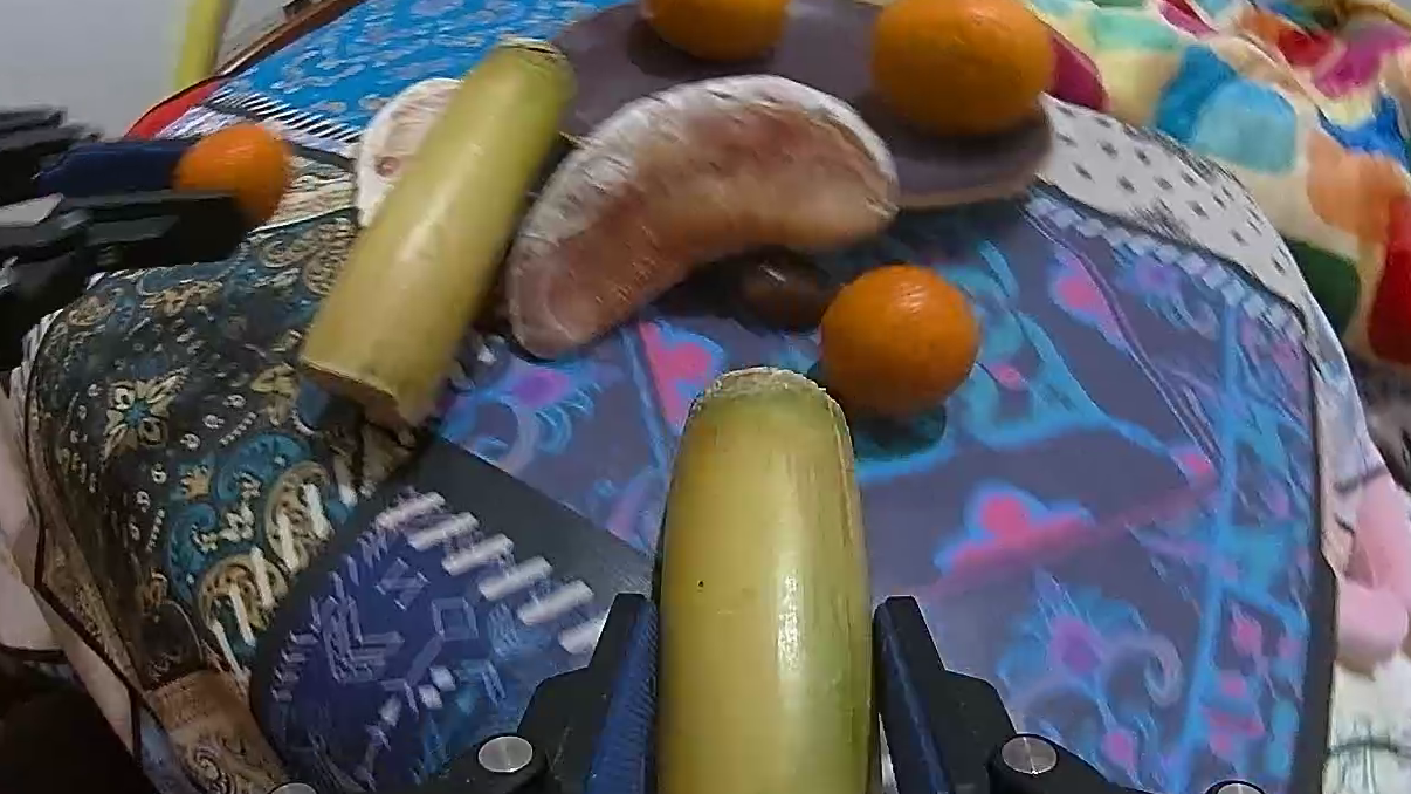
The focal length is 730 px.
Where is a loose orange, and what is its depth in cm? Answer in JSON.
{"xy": [900, 339], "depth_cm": 15.2}
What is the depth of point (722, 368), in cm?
17.6
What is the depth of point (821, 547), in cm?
11.2
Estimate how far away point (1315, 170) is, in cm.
38.9
